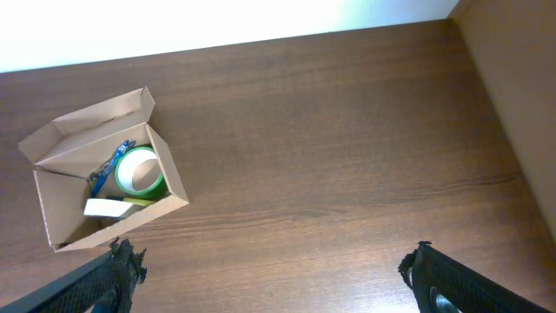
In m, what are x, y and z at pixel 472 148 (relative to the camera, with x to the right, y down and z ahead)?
(0.410, -0.016, 0.584)

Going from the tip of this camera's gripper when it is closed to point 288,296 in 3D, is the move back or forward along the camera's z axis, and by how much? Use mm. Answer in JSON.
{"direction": "forward", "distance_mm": 393}

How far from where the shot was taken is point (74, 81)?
626mm

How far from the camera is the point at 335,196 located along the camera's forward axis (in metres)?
0.55

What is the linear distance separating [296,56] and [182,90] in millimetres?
269

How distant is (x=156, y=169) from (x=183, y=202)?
0.10 meters

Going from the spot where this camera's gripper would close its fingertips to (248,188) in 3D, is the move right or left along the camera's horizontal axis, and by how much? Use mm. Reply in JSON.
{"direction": "left", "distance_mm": 52}

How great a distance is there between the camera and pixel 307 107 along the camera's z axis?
61.0 centimetres

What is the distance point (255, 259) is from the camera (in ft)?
1.66

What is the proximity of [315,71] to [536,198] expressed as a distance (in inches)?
20.13

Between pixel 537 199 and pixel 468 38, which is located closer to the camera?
pixel 537 199

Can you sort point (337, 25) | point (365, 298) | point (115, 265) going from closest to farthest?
point (115, 265), point (365, 298), point (337, 25)

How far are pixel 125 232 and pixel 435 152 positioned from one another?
630 millimetres

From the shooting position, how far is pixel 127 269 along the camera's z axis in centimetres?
8.8

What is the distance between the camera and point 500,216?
0.54m

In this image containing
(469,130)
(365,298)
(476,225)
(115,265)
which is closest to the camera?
(115,265)

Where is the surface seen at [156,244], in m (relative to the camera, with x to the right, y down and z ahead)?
(-0.217, 0.163, 0.513)

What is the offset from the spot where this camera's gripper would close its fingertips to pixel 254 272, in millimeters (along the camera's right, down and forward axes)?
(-38, 173, 405)

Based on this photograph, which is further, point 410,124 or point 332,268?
point 410,124

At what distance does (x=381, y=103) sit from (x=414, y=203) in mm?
222

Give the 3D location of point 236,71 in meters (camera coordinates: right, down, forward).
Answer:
(-0.088, -0.190, 0.638)

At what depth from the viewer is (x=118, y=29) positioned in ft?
1.88

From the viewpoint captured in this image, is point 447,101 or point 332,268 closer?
point 332,268

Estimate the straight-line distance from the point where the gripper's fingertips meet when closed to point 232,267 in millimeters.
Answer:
446

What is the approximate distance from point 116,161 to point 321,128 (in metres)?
0.41

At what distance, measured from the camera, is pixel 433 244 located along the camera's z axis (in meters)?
0.52

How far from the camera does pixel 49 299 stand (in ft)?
0.20
